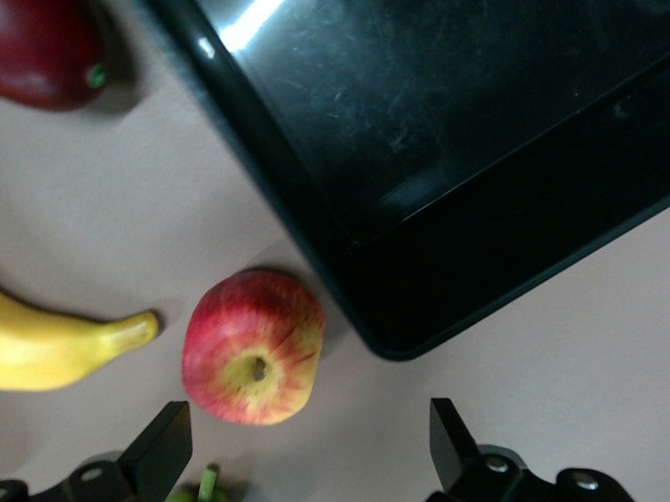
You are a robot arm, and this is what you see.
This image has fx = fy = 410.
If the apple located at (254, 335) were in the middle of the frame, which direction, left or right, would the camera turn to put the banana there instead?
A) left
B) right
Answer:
A)
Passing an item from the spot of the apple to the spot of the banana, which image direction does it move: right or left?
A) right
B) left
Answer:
B)
